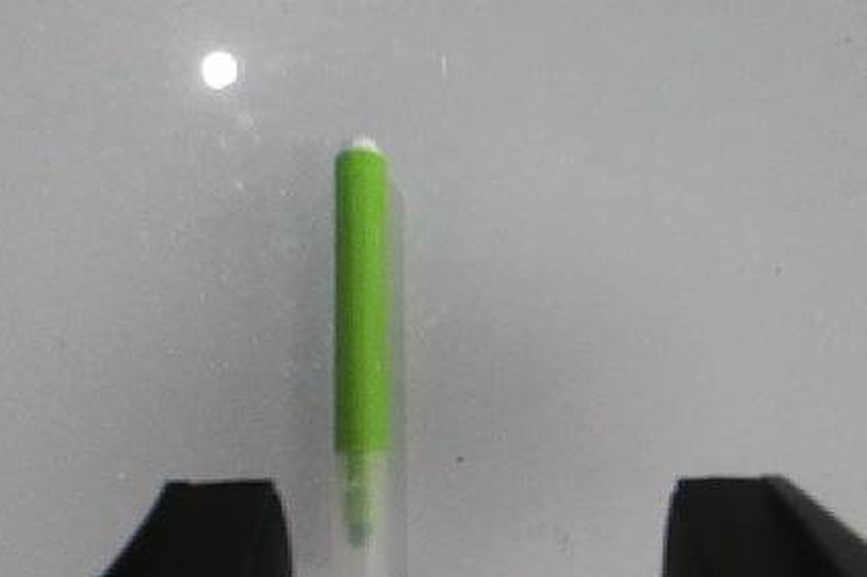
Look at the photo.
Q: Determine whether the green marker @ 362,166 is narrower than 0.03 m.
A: yes
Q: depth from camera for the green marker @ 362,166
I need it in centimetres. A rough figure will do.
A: Maybe 30 cm.
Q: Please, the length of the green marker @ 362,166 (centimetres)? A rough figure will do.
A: Somewhere around 12 cm.
